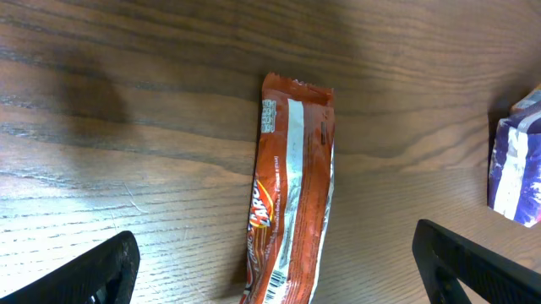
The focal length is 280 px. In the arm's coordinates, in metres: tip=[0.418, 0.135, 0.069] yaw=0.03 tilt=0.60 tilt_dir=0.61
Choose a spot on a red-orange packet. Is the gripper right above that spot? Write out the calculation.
Red-orange packet: pixel (293, 180)
Going straight down, the gripper lands at: (204, 196)
Gap right in the picture ~ 0.041 m
Gap up in the picture ~ 0.012 m
Picture right, in the arm's axes = (cos(yaw), sin(yaw)) = (cos(0.03), sin(0.03)) = (1.000, 0.030)
Picture up, in the arm's axes = (-sin(yaw), cos(yaw)) = (-0.030, 1.000)
Move = gap right * picture right + gap up * picture up = 0.041 * (1.000, 0.030) + 0.012 * (-0.030, 1.000) = (0.041, 0.013) m
Goal = tip + move = (0.418, 0.135) + (0.041, 0.013) = (0.459, 0.148) m
Length of the move = sqrt(0.041**2 + 0.013**2) = 0.043 m
Lined up (within 0.02 m)? 0.043 >= 0.02, so no
